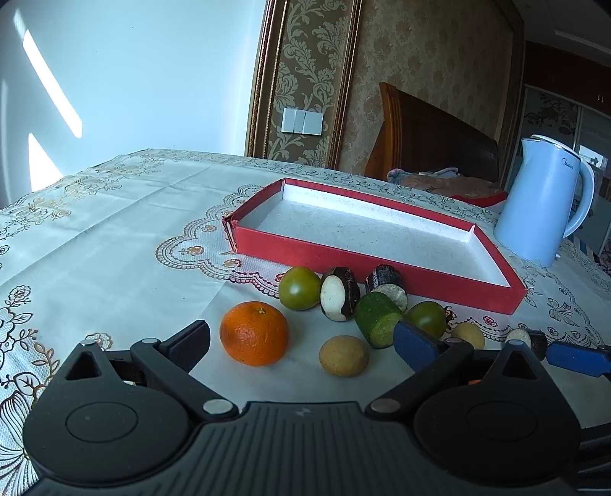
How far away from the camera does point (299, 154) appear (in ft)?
3.449

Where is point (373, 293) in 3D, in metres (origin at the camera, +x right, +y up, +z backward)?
(0.053, -0.030, -0.210)

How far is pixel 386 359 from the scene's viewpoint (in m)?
0.189

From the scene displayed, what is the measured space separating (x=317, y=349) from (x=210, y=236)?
183 millimetres

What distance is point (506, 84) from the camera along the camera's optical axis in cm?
191.2

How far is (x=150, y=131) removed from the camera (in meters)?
0.764

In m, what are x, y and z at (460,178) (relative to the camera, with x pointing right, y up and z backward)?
(0.916, 0.440, -1.443)

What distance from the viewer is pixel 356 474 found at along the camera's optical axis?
0.040m

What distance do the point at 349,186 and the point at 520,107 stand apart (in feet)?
11.073

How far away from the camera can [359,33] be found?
0.947m

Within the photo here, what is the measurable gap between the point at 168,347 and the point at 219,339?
8.7 cm

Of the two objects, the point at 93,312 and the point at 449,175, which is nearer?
the point at 93,312

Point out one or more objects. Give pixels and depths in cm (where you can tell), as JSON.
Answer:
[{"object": "orange", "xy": [253, 331], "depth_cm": 16.0}, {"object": "red tray", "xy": [343, 262]}, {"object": "cucumber chunk", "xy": [375, 319], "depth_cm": 19.1}]

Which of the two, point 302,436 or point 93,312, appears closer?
point 302,436

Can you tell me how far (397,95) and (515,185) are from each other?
0.968 meters

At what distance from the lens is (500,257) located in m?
0.305

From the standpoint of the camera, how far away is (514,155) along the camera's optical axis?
266.9 centimetres

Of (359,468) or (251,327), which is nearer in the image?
(359,468)
